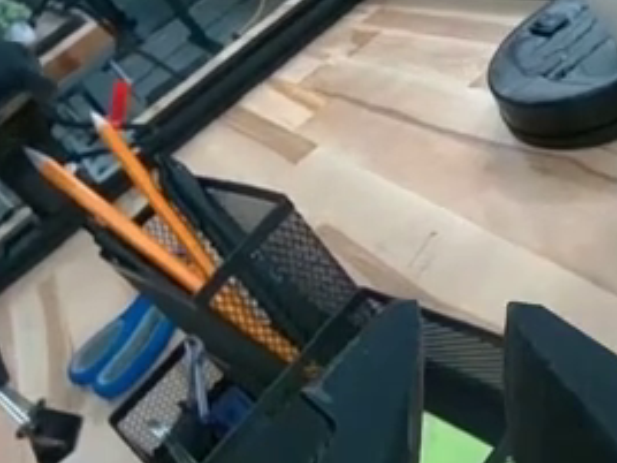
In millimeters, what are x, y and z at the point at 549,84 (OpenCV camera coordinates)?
(125, -77, 375)

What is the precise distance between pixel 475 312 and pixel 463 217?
0.071 meters

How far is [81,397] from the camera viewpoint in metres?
0.478

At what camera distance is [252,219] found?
1.024ft

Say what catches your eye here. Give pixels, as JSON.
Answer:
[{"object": "clip", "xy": [44, 429]}]

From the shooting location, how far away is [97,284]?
0.596 metres

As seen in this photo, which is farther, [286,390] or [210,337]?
[210,337]

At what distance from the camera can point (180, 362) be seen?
37.4 cm

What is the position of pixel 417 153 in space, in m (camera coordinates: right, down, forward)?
(0.069, -0.049, 0.461)

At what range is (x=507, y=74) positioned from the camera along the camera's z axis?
404 mm

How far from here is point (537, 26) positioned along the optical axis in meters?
0.420

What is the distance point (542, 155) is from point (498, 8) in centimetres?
21.1

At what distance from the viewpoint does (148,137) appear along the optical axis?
724 mm

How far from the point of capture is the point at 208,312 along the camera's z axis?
0.277m

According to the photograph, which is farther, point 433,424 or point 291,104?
point 291,104

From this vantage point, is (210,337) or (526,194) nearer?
(210,337)

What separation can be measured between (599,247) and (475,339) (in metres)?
0.097

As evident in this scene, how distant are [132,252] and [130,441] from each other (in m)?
0.083
